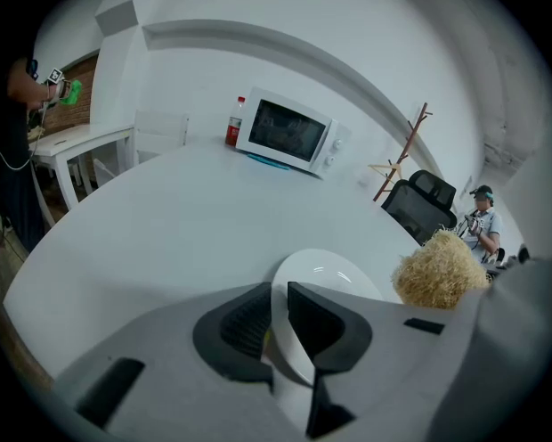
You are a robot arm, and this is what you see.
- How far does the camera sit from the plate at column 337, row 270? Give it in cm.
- 14.9 cm.
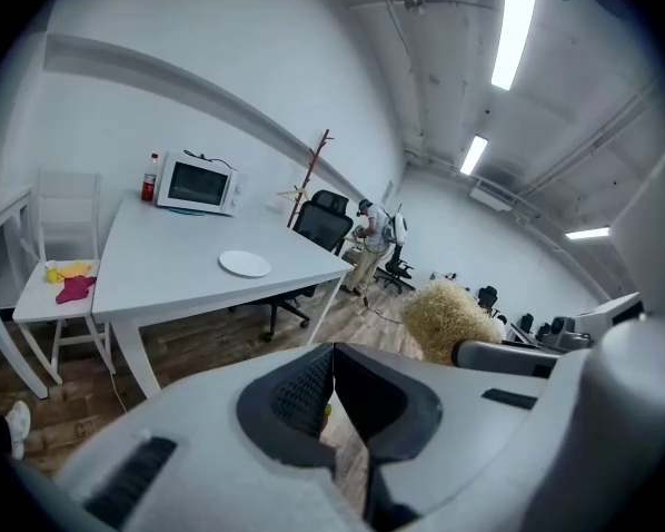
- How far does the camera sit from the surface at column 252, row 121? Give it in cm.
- 97.8 cm.
